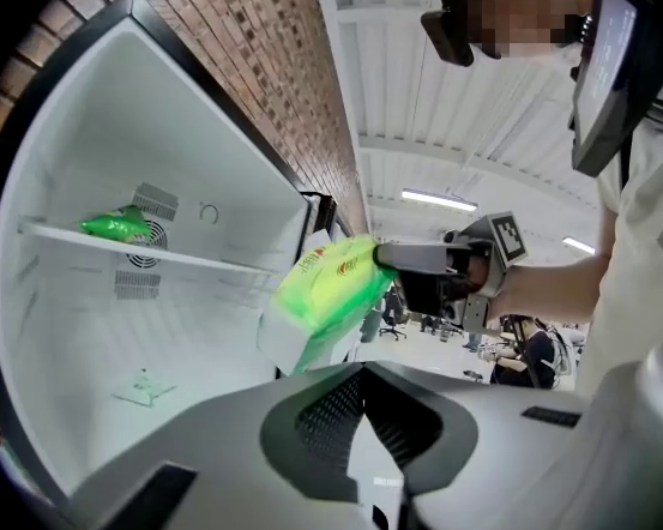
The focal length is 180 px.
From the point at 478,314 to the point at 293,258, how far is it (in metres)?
0.313

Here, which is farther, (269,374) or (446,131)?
(446,131)

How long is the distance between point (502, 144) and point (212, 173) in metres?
2.815

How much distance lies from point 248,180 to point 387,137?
2542 millimetres

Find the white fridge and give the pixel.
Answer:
[143, 162]

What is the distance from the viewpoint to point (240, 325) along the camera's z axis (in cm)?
36.4

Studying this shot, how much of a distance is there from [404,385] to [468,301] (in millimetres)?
142

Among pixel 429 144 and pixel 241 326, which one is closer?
pixel 241 326

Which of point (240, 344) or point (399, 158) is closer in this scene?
point (240, 344)

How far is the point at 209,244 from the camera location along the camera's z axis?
0.392 m

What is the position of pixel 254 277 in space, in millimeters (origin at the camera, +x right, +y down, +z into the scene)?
(-156, 24, 361)

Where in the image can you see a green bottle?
[119, 224]

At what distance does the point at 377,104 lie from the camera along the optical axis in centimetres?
162.0

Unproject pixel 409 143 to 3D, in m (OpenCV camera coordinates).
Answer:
(0.975, -1.643, 2.017)

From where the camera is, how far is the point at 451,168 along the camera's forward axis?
2.095m

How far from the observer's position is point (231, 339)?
366 millimetres

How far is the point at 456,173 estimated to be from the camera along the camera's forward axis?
2.140 meters

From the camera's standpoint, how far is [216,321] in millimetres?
381

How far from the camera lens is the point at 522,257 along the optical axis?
0.450 feet
